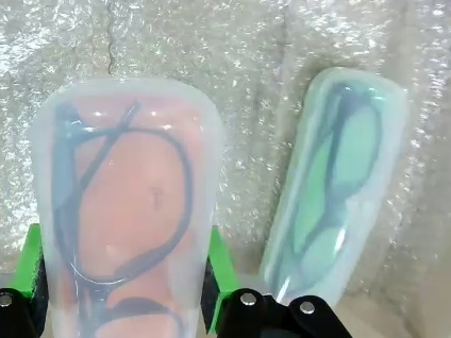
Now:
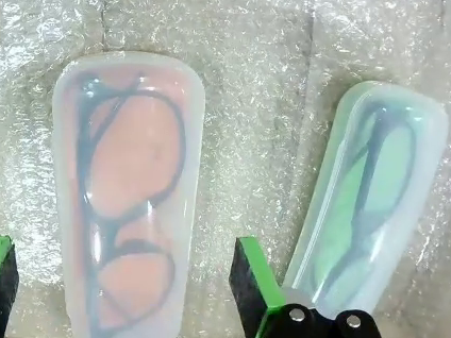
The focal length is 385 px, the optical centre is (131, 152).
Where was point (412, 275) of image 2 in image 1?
[387, 251]
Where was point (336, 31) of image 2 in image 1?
[306, 24]
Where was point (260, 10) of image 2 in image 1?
[240, 6]
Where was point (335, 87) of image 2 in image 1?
[306, 72]
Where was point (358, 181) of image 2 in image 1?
[328, 153]
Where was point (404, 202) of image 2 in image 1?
[372, 175]
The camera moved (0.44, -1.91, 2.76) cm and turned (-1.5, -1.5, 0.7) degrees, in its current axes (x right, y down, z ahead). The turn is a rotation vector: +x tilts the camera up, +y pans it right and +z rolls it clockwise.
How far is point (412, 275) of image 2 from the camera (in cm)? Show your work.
Same point in image 1: (387, 251)
Lens distortion: too large to triangulate
Depth by eye ~ 19.9 cm
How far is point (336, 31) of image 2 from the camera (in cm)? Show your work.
Same point in image 1: (306, 24)
Lens distortion: too large to triangulate
Depth by eye ~ 15.5 cm
